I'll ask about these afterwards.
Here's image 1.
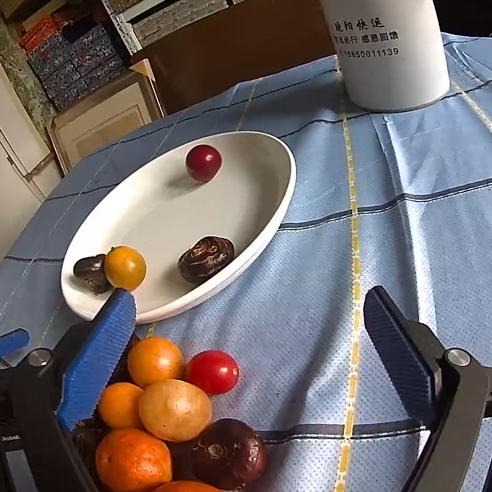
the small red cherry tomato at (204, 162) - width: 0.039 m.
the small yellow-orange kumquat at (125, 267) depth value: 0.252 m.
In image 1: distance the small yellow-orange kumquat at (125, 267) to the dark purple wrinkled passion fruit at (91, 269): 0.040 m.
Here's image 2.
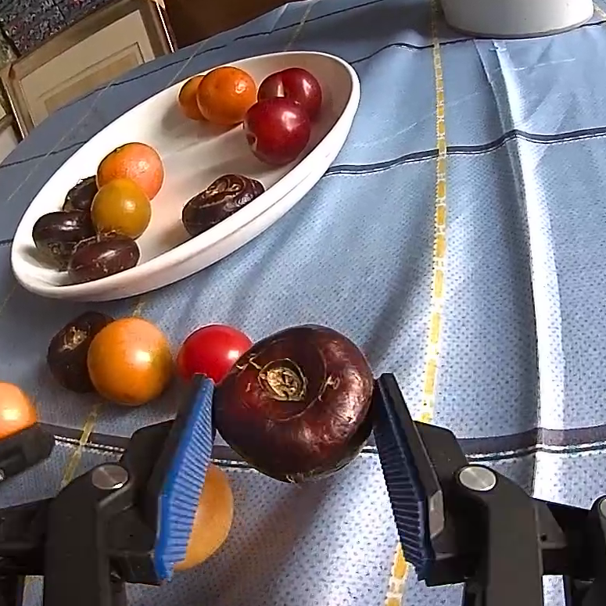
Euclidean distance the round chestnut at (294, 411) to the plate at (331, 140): 0.151 m.
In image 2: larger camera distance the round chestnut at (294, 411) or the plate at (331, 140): The plate.
